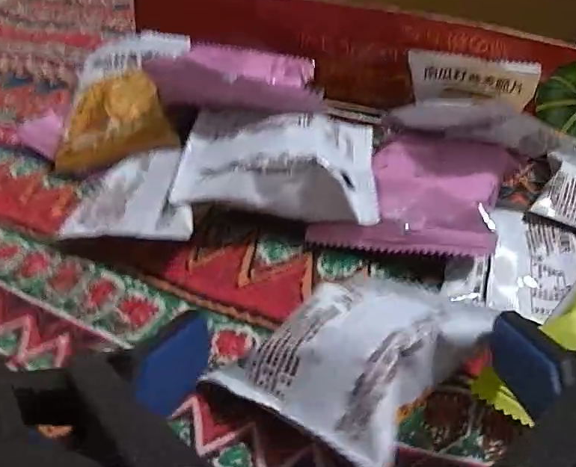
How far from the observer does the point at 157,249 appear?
0.713ft

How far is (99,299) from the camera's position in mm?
194

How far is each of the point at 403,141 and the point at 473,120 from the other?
36mm

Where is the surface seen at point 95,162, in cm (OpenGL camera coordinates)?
(-9.2, 3.2, -25.3)

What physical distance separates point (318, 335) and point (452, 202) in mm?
89

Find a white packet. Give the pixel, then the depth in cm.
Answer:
[352, 360], 13.0 cm

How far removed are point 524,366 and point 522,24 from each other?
1.430 ft

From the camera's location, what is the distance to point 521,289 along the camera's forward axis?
0.193 metres

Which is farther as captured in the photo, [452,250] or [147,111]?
[147,111]

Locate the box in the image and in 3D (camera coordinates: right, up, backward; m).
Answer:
[390,31], at (0.054, 0.109, -0.283)

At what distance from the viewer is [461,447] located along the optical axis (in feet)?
0.479

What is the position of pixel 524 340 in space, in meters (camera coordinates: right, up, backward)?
(0.049, -0.023, -0.108)

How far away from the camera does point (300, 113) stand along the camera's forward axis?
0.227 m

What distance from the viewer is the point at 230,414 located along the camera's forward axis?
155 mm

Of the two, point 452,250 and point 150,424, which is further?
point 452,250

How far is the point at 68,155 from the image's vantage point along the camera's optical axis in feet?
0.835

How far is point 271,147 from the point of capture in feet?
0.706

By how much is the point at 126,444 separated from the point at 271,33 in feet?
0.922

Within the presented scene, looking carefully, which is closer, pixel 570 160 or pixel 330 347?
pixel 330 347
